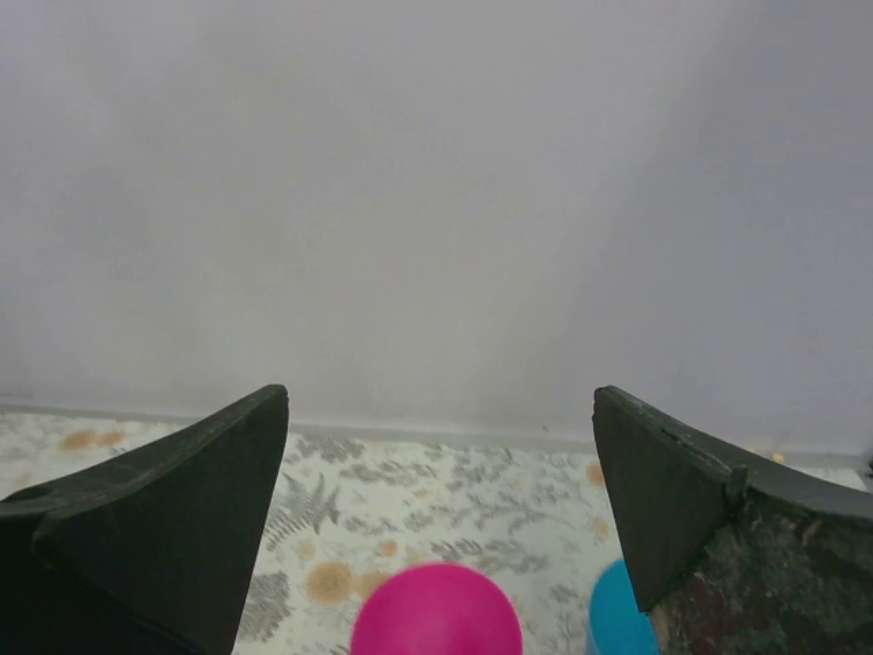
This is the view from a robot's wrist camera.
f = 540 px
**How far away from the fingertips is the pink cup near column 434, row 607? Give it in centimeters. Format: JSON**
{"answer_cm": 19.7}

